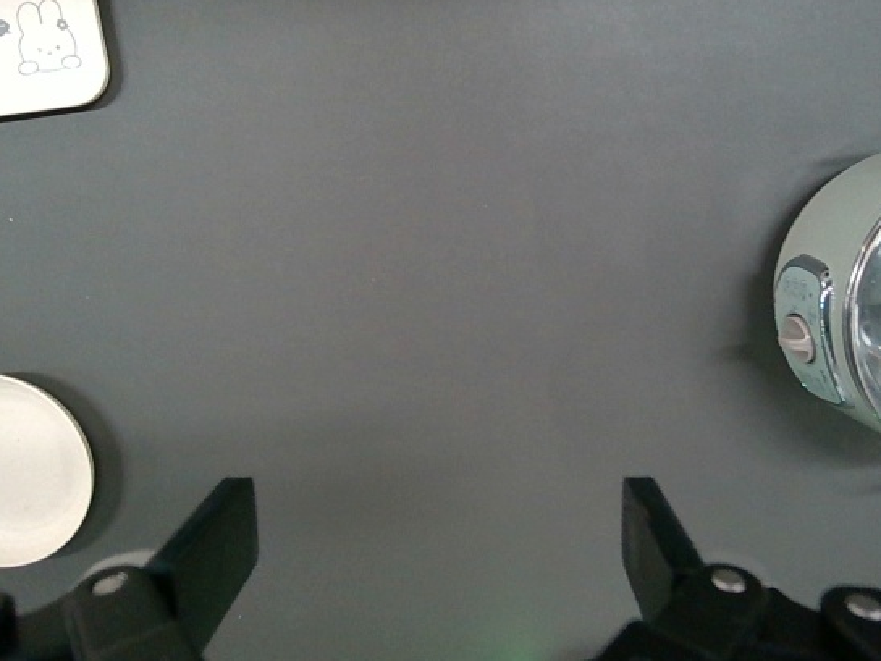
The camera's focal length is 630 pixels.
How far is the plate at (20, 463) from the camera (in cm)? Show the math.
Real span ≈ 18.9 cm
Edge pixels: (20, 380), (20, 564)
Apparent span = 564 - 380 = 184 px
Depth = focal length * real span / apparent span = 630 * 18.9 / 184 = 64.7 cm
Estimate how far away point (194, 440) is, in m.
0.62
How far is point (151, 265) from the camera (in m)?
0.60
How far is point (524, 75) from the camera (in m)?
0.56
